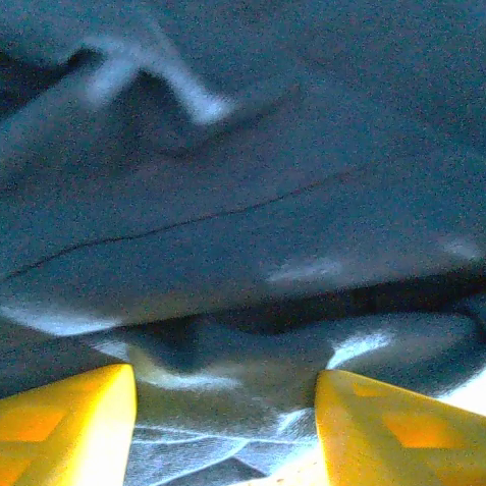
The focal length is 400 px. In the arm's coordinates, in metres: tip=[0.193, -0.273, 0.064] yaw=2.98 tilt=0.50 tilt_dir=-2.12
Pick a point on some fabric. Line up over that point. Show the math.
Fabric: pixel (235, 199)
Spot straight below the gripper: (221, 384)
Error right in the picture ≈ 0.004 m
Error up in the picture ≈ 0.045 m
Picture right, in the arm's axes = (cos(yaw), sin(yaw)) = (cos(2.98), sin(2.98)) = (-0.987, 0.161)
Picture up, in the arm's axes = (-sin(yaw), cos(yaw)) = (-0.161, -0.987)
Move = error right × picture right + error up × picture up = 0.004 × (-0.987, 0.161) + 0.045 × (-0.161, -0.987) = (-0.011, -0.044) m
Target = tip + move = (0.193, -0.273) + (-0.011, -0.044) = (0.182, -0.317) m
Distance to move = √((-0.011)² + (-0.044)²) = 0.045 m
Already lined up (within 0.02 m)? 0.045 ≥ 0.02, so no
